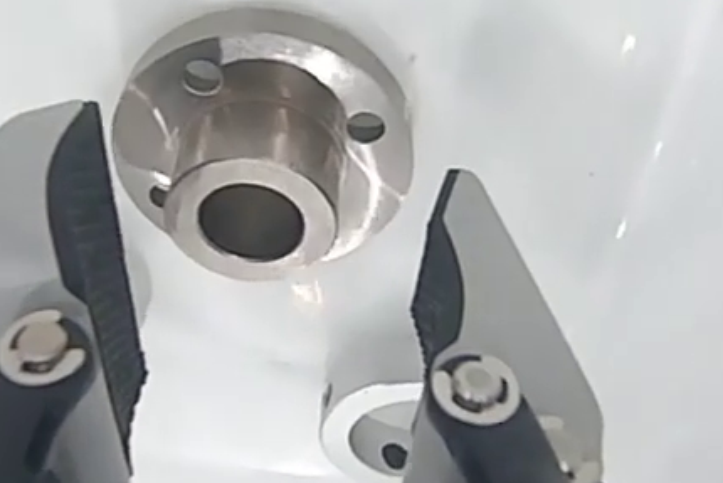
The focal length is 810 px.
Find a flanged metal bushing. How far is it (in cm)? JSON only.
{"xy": [261, 157], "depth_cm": 12.9}
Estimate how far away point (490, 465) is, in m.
0.082
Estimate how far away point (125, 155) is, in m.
0.150
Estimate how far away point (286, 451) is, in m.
0.229
